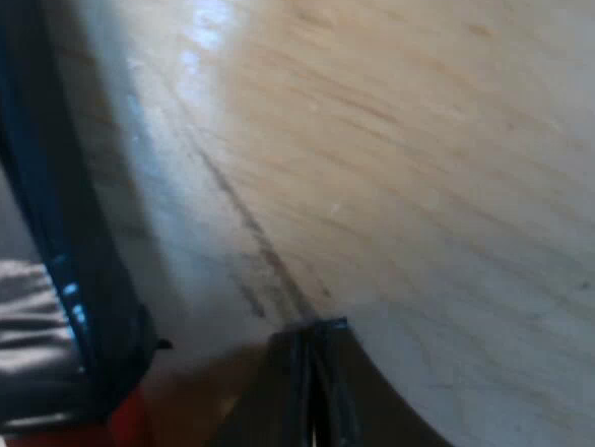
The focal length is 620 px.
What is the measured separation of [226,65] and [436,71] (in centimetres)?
3.2

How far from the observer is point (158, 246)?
10.7 centimetres

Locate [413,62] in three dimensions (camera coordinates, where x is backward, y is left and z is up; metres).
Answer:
(-0.096, -0.018, 0.025)

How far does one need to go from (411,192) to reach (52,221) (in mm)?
55

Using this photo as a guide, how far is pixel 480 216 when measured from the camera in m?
0.103

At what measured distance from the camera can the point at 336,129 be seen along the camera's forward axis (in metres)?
0.100

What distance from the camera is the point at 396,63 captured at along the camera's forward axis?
9.6 cm

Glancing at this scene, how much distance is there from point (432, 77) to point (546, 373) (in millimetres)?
57

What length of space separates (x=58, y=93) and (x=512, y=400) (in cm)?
9.3

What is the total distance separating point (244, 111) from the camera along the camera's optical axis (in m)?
0.099

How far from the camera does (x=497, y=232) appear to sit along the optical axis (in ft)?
0.340

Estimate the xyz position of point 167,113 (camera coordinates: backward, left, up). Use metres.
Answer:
(-0.100, 0.021, 0.018)

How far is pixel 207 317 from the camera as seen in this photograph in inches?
4.35

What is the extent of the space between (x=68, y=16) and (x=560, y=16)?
0.242 feet

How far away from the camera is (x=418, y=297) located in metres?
0.108

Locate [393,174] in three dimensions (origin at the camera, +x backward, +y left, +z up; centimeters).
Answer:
(-10.1, -1.6, 0.8)

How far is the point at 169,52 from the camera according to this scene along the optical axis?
0.097m

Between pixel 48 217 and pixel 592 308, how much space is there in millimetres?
89
